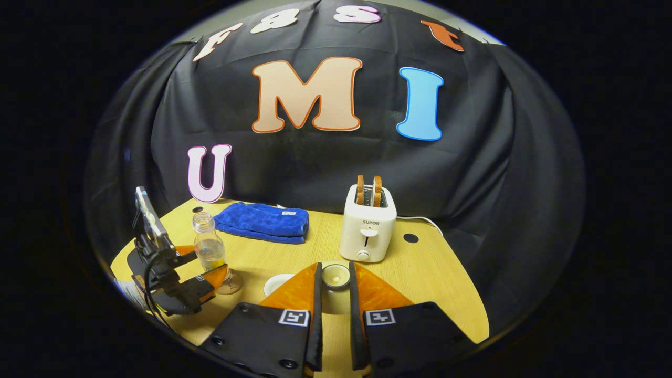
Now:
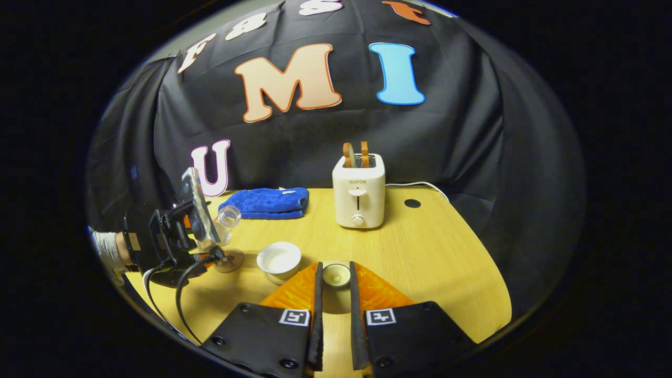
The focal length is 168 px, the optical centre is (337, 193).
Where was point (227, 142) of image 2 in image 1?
[228, 147]
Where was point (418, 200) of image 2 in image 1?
[416, 235]
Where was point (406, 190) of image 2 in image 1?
[405, 223]
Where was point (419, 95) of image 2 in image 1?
[437, 131]
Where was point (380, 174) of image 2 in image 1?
[393, 216]
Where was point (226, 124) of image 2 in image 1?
[231, 128]
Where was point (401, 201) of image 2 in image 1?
[401, 235]
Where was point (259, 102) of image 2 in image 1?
[272, 112]
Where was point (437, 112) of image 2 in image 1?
[451, 151]
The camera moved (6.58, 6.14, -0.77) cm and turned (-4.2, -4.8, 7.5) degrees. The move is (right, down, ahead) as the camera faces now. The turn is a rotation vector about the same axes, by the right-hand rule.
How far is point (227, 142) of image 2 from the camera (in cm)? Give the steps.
Same point in image 1: (228, 147)
Lens distortion: too large to triangulate
Depth by eye ≈ 63.1 cm
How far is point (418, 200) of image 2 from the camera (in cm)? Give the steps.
Same point in image 1: (416, 235)
Lens distortion: too large to triangulate
Depth by eye ≈ 53.5 cm
